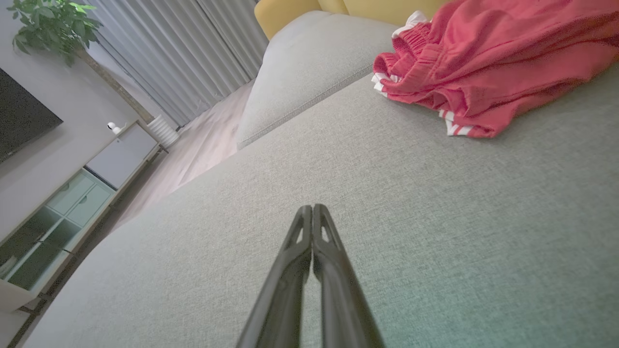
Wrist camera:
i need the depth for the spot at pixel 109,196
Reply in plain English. The spot at pixel 109,196 is at a depth of 2.018 metres.
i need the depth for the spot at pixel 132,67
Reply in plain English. The spot at pixel 132,67 is at a depth of 3.211 metres.
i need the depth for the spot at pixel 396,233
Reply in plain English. The spot at pixel 396,233 is at a depth of 0.167 metres.
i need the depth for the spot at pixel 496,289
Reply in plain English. The spot at pixel 496,289 is at a depth of 0.122 metres.
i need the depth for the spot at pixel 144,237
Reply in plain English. The spot at pixel 144,237 is at a depth of 0.385 metres.
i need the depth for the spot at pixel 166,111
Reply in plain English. The spot at pixel 166,111 is at a depth of 3.621 metres.
